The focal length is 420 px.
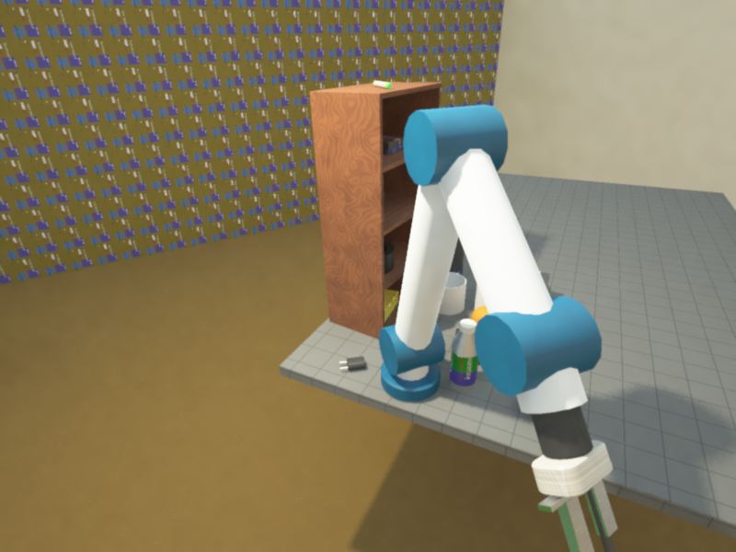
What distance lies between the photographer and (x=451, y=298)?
1.07 meters

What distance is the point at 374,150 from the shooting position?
0.80 meters

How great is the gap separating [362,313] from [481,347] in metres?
0.52

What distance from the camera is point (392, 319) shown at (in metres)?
1.06

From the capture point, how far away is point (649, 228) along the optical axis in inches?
61.39

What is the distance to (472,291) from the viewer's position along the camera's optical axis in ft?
3.92

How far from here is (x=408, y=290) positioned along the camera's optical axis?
2.301 feet

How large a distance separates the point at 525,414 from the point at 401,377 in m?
0.24

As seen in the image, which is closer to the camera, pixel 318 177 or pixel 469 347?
pixel 469 347

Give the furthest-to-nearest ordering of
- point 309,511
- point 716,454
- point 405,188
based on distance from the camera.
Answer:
point 309,511 → point 405,188 → point 716,454

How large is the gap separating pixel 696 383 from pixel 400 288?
696 millimetres

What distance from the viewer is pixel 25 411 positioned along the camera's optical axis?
199.8 centimetres

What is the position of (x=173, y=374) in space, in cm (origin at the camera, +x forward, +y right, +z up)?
(219.9, -101.9, -51.8)

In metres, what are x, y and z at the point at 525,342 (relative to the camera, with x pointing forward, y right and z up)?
(0.433, 0.163, -0.069)

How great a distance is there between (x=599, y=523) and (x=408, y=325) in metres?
0.39

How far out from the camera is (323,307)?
8.975 feet

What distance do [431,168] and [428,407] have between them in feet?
1.60

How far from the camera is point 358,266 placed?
3.102 feet

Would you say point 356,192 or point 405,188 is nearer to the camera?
point 356,192

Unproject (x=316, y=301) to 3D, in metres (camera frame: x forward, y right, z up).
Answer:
(2.809, -0.342, -0.169)

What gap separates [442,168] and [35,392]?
2487mm

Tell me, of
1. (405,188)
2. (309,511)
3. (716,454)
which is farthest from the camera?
(309,511)

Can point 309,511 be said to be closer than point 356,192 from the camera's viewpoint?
No
